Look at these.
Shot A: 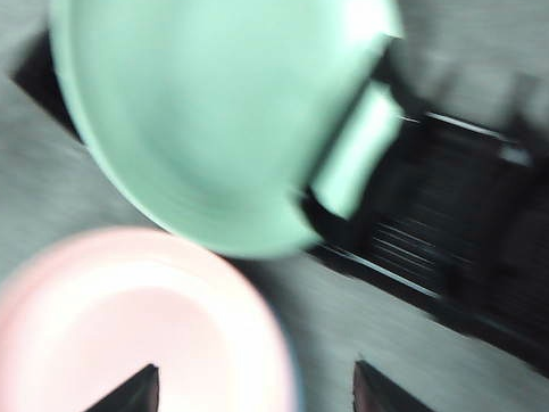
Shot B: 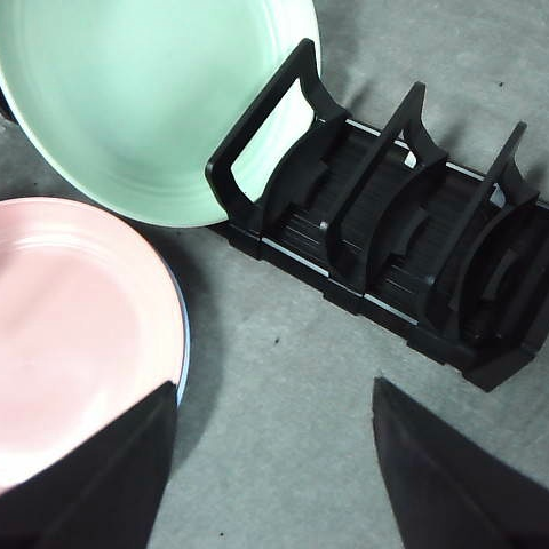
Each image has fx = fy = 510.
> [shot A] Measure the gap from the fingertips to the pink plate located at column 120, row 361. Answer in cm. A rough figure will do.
22 cm
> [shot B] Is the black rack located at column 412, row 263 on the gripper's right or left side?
Right
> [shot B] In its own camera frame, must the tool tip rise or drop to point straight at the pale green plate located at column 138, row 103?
Up
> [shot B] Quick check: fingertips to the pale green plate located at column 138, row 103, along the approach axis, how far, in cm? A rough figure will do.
21 cm
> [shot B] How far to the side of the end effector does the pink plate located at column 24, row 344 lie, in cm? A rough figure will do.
Left 15 cm
